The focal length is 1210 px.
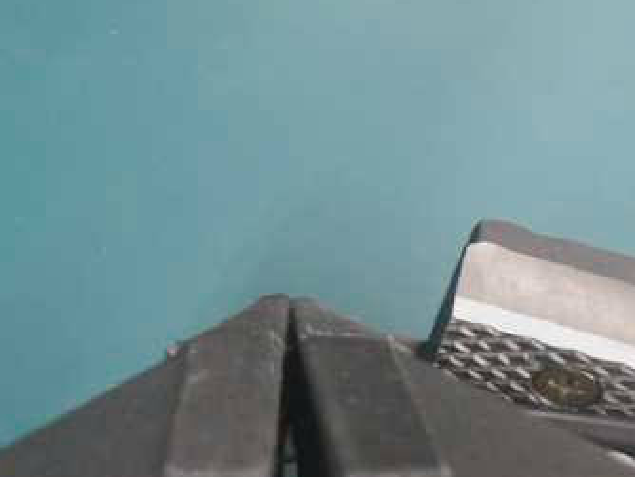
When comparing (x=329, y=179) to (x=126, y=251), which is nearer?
(x=126, y=251)

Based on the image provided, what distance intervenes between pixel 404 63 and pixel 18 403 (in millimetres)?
131

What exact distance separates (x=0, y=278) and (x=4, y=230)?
0.01 metres

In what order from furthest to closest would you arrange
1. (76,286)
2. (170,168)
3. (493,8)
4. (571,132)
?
(493,8)
(571,132)
(170,168)
(76,286)

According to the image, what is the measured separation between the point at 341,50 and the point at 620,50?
0.07m

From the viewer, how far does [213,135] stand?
0.28m

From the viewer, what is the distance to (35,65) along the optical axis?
0.918 ft

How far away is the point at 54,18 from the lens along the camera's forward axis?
29.1 cm

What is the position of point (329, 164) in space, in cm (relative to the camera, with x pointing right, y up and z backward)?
(0.3, 1.7, -27.5)

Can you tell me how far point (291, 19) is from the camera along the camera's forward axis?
0.30 meters

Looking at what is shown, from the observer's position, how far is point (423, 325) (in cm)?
25.2

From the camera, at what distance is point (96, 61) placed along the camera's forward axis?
0.931 feet

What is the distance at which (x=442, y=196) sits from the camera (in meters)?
0.28

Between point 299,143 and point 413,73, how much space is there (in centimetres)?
3.9

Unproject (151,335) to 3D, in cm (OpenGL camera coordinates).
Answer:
(-3.3, -1.9, -23.9)

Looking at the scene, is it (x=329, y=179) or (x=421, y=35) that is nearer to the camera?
(x=329, y=179)

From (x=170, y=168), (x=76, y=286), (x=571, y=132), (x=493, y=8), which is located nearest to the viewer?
(x=76, y=286)

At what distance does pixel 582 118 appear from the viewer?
0.977 ft

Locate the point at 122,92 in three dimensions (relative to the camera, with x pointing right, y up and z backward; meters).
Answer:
(-0.045, 0.034, -0.279)

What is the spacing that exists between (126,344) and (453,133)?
0.320 ft

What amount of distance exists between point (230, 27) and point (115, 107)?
0.04 meters

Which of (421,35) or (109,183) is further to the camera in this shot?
(421,35)

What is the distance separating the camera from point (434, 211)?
0.891 ft
